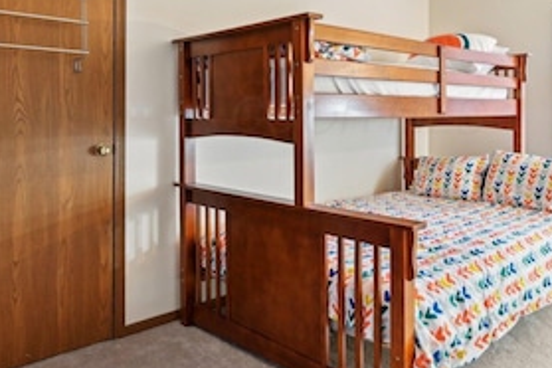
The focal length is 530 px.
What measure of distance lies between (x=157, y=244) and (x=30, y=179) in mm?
756

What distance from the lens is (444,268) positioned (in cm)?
225

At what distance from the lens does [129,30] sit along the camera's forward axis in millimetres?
2930

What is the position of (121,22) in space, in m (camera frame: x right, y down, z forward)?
(-0.80, -0.87, 2.89)

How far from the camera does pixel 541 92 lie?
12.4 feet

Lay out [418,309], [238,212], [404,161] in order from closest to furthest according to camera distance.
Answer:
1. [418,309]
2. [238,212]
3. [404,161]

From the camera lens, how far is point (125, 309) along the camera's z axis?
3.12 metres

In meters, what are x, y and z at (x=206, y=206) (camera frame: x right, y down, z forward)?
(-0.35, 0.10, 2.99)

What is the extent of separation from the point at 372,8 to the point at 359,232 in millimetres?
2633

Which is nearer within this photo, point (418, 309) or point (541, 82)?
point (418, 309)

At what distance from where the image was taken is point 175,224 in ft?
10.6

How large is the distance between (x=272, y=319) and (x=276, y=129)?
89 centimetres

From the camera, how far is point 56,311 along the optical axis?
114 inches

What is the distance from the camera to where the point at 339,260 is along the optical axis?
216 centimetres

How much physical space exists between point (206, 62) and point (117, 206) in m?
0.90

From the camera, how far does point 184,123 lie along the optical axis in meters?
3.10

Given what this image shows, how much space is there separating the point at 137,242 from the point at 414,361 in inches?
67.6

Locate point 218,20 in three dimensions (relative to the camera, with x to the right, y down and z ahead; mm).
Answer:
(-334, -1015, 3248)

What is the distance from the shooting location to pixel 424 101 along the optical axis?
287 centimetres

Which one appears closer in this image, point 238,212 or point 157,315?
point 238,212

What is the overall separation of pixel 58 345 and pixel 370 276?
1636 mm

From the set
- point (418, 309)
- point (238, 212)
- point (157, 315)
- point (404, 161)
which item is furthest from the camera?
point (404, 161)

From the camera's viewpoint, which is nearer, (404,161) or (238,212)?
(238,212)
